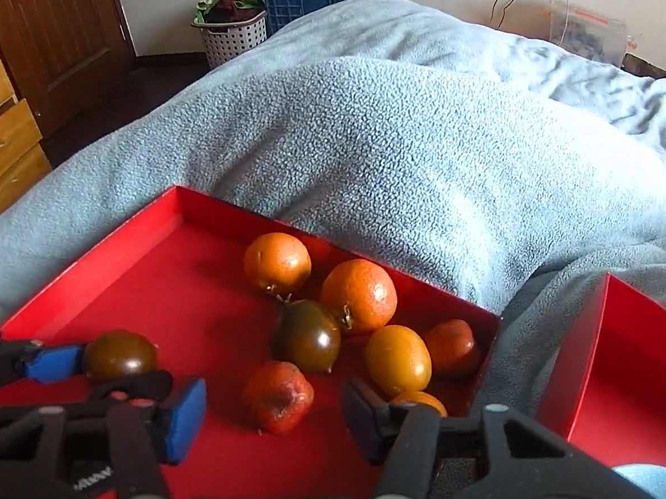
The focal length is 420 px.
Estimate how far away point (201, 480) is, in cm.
18.9
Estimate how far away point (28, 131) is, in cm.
129.5
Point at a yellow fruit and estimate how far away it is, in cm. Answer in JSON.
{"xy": [398, 360], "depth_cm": 19.8}
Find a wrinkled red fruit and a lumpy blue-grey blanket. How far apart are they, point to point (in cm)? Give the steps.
Wrinkled red fruit: at (279, 396), depth ~ 18.4 cm
Lumpy blue-grey blanket: at (378, 134), depth ~ 22.8 cm
Offset across the image ~ 15.0 cm
Depth offset = 22.8 - 18.4 = 4.4 cm
Total distance = sqrt(offset across the image**2 + depth offset**2) = sqrt(15.0**2 + 4.4**2) = 15.6 cm
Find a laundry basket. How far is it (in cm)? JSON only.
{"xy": [231, 35], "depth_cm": 150.1}
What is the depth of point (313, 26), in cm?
71.8
